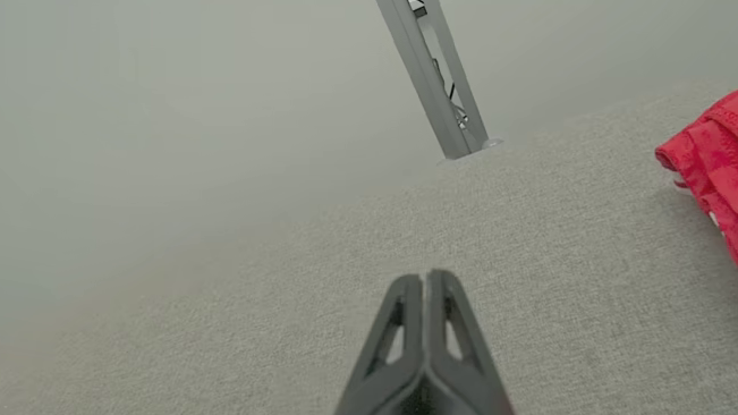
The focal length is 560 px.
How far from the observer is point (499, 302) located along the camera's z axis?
288 mm

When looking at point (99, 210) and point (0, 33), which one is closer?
point (0, 33)

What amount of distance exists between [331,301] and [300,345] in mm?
38

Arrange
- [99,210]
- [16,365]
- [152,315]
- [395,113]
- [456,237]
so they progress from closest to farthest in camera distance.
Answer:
[456,237], [152,315], [16,365], [395,113], [99,210]

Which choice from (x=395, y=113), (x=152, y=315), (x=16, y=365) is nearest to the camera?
(x=152, y=315)

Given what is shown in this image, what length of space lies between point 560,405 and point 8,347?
0.62m

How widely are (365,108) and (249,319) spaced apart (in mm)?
445

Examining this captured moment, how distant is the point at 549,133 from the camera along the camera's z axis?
18.35 inches

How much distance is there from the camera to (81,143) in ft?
2.79

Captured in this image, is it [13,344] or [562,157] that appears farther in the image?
[13,344]

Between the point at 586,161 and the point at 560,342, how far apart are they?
172mm

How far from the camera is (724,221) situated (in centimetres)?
21.4

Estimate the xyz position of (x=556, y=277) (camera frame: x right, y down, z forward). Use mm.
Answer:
(98, 37, 285)

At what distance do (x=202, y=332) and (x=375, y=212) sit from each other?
15.7cm

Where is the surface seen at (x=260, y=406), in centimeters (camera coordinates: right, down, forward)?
(-6.0, 10.9, 30.5)

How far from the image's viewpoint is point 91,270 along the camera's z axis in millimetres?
963

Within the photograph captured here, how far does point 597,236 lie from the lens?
0.978ft

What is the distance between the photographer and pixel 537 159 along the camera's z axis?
16.39 inches

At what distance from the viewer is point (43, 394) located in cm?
45.4

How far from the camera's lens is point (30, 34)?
30.80 inches

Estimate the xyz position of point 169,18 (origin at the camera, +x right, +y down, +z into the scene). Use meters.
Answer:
(-0.254, -0.240, 0.749)

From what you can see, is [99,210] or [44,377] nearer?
[44,377]

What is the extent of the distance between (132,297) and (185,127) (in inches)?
13.37
